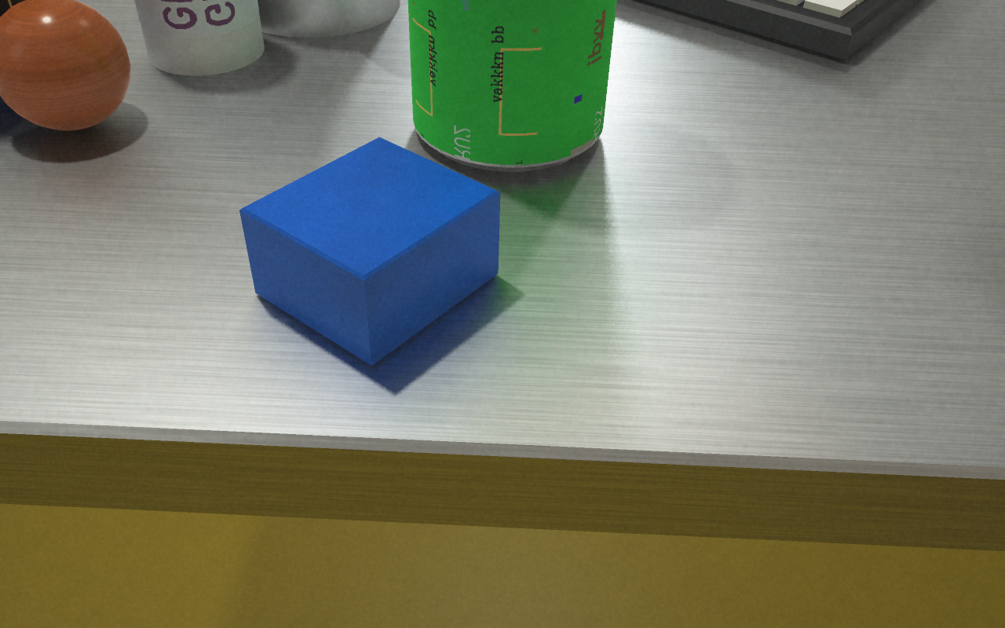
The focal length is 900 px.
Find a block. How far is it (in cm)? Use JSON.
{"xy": [373, 246], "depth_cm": 21.3}
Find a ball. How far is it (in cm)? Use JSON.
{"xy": [61, 63], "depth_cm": 27.9}
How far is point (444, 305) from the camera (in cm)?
23.5
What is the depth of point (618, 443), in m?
0.204
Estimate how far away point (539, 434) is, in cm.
20.6
